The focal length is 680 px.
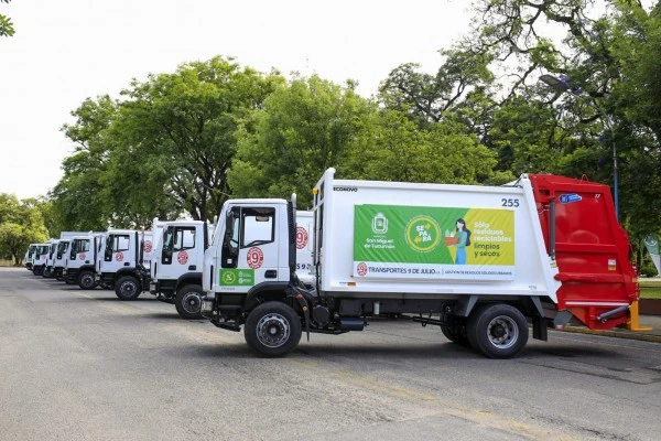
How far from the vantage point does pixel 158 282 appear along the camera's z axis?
2006cm

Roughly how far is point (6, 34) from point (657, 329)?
15.3 meters

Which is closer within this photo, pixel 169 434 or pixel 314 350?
pixel 169 434

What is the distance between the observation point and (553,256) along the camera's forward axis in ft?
38.1

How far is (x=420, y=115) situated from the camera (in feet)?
126

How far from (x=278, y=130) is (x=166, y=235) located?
25.7 ft

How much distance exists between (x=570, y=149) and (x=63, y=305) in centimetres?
1672

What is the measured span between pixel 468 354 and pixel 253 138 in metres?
18.8

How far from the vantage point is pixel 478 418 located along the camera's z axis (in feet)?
22.4

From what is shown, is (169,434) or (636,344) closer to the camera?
(169,434)

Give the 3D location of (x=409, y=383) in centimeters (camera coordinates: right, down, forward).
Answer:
(101, 209, 880)

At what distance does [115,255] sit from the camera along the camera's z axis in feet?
90.6

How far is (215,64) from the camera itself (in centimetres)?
3888

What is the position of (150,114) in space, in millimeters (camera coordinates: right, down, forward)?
(-9657, -5700, 36719)

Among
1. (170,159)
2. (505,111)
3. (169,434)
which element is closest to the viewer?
(169,434)

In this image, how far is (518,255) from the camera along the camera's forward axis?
11.6 meters

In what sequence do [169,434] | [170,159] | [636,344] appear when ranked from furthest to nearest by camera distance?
[170,159], [636,344], [169,434]

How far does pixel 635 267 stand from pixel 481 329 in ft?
12.2

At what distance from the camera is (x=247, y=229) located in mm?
11602

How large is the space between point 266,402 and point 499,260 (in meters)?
5.51

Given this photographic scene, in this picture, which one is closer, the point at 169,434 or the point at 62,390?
the point at 169,434

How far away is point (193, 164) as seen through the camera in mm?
37438

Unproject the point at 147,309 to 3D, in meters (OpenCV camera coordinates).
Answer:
(-5.82, 2.81, 21.72)
